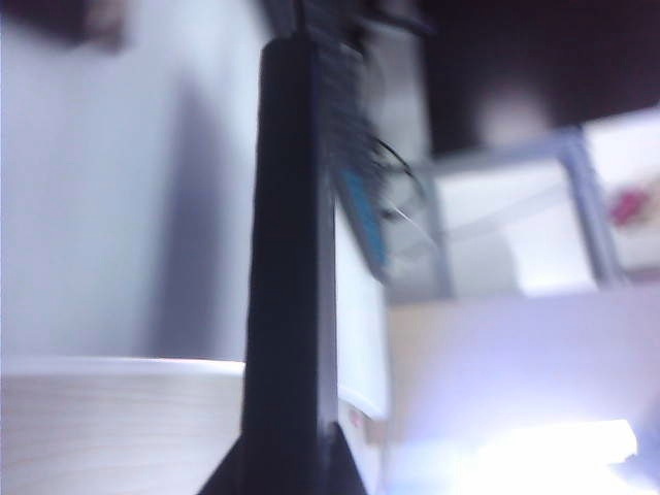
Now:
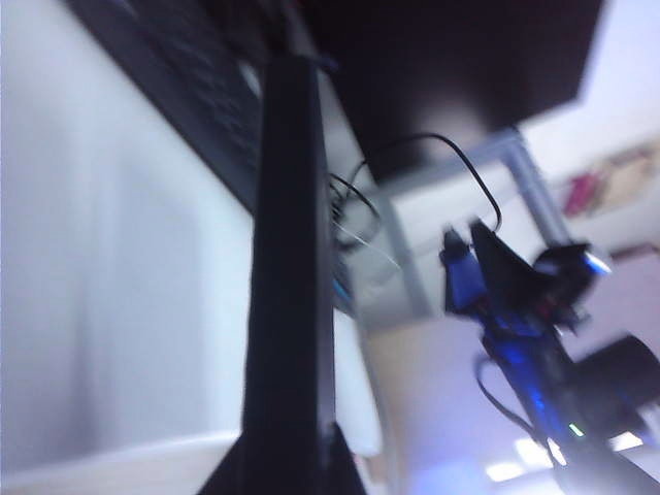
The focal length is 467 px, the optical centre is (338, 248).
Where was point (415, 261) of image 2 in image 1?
[449, 244]
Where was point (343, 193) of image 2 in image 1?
[391, 164]
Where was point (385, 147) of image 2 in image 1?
[448, 122]
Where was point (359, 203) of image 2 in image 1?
[404, 177]
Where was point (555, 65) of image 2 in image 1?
[643, 68]
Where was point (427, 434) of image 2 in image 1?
[431, 411]
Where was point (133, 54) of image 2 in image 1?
out of view
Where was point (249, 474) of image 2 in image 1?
on the gripper
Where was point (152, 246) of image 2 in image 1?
[242, 165]
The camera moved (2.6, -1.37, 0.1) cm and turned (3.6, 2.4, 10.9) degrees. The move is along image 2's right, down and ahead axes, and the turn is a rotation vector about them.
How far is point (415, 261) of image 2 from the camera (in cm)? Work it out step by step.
In image 1: (449, 244)
Lens distortion: small
Without the rotation = (449, 244) rotated by (-3.6, -2.4, -10.9) degrees = (429, 254)
Disparity in x = 429 - 415 = 14 px
Pixels from centre = 429 - 338 = 91 px
Depth = (focal length * move right - pixels from centre * move ahead) / disparity = (467 * 2.6 - 91 * 0.1) / 14 = (1214.2 - 9.1) / 14 = 1205.1 / 14 = 86.1 cm
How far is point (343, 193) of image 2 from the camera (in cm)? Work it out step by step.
In image 1: (391, 164)
Lens distortion: small
Without the rotation = (391, 164) rotated by (-3.6, -2.4, -10.9) degrees = (357, 188)
Disparity in x = 357 - 343 = 14 px
Pixels from centre = 357 - 338 = 19 px
Depth = (focal length * move right - pixels from centre * move ahead) / disparity = (467 * 2.6 - 19 * 0.1) / 14 = (1214.2 - 1.9) / 14 = 1212.3 / 14 = 86.6 cm
